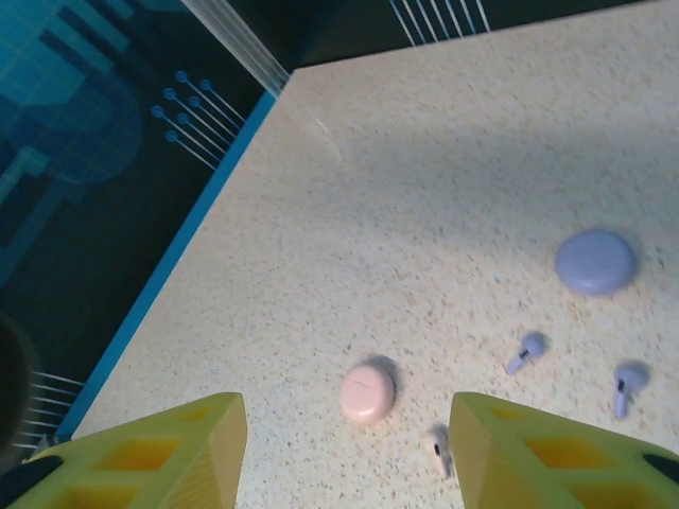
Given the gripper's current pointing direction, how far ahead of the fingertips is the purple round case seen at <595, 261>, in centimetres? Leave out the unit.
18.8
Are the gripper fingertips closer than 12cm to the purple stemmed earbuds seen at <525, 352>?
nope
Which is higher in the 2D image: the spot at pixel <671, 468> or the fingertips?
the fingertips
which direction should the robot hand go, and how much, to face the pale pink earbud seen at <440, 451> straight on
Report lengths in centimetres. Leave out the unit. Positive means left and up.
-7.1, -18.9
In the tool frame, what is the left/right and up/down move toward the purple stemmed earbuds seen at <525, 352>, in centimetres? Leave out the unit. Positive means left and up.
-12.8, -11.7
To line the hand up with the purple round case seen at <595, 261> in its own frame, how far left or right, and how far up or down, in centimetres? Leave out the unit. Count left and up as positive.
-17.4, -5.6
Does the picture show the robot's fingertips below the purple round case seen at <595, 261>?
yep
